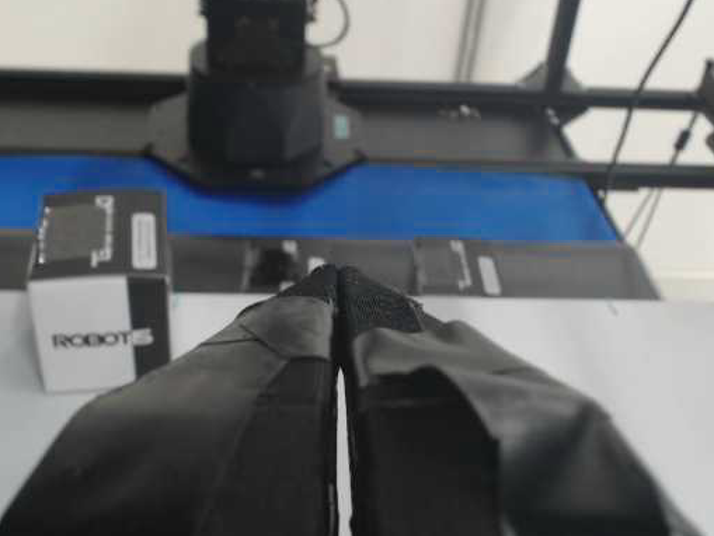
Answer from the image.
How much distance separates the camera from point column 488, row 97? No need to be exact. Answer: about 101 centimeters
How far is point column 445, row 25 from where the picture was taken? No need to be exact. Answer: about 170 centimeters
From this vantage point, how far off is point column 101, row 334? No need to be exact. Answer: about 34 centimeters
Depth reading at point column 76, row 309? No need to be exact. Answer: about 33 centimeters
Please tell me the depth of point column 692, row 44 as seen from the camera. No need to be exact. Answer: about 179 centimeters
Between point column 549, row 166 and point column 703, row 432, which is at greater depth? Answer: point column 549, row 166
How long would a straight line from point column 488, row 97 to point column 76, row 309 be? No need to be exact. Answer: about 76 centimeters
